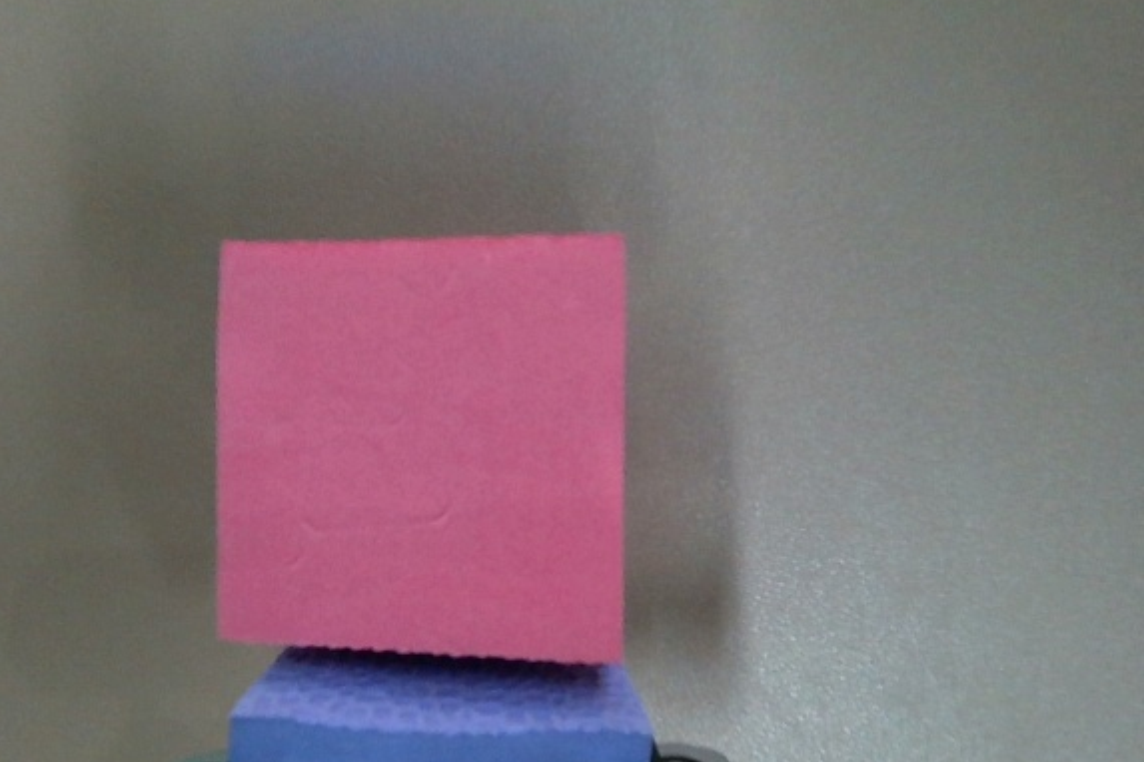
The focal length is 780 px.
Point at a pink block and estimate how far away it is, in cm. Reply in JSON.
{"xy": [422, 389], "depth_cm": 10.6}
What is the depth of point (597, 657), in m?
0.103
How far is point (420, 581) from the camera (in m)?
0.106
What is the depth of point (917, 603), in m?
0.154
